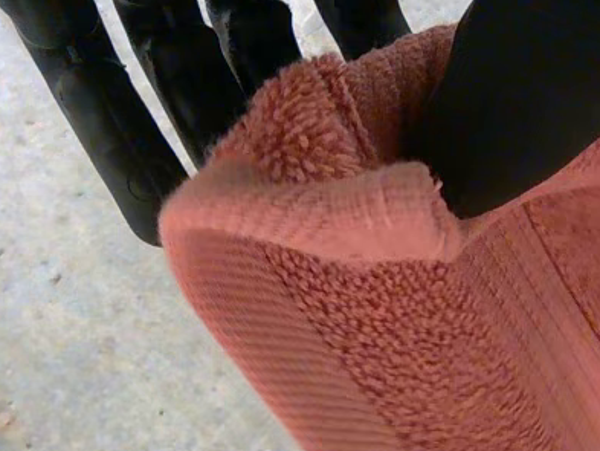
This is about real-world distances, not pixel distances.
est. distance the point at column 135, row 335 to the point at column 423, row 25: 54.5 centimeters
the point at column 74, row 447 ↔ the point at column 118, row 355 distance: 9.3 centimeters
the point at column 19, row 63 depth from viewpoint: 66.2 centimeters
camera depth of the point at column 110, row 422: 58.9 centimeters
